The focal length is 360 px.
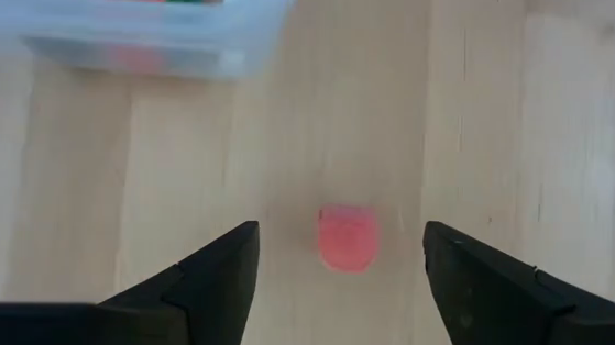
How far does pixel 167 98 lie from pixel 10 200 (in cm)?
8.3

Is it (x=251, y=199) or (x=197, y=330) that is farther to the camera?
(x=251, y=199)

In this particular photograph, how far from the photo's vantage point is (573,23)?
18.1 centimetres

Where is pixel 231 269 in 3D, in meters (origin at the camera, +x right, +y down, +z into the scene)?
(-0.018, 0.023, 0.083)

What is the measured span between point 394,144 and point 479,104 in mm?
47

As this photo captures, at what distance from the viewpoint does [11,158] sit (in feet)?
0.513

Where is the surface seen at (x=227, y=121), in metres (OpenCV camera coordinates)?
(-0.037, -0.024, 0.165)

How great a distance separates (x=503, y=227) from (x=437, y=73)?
0.081 meters

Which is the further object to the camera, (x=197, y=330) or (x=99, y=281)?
(x=99, y=281)

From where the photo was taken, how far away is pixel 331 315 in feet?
0.524

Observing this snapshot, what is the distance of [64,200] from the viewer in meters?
0.156

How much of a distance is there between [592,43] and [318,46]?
13.9 cm

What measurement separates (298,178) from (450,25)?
107mm

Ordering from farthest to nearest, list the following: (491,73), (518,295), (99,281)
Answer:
(491,73), (99,281), (518,295)

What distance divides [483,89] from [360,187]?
7.8cm

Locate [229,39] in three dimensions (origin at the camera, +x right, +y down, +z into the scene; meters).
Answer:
(-0.019, -0.032, 0.086)

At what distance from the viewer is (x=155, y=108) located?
0.164 m

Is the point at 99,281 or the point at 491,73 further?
the point at 491,73

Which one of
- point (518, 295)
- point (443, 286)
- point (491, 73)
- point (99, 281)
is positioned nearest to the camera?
point (518, 295)

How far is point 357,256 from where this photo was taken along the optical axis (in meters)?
0.140

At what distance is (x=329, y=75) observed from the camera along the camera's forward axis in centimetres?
17.1

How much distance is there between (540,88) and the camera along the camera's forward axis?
0.580 ft

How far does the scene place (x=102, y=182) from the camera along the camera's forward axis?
0.158 m
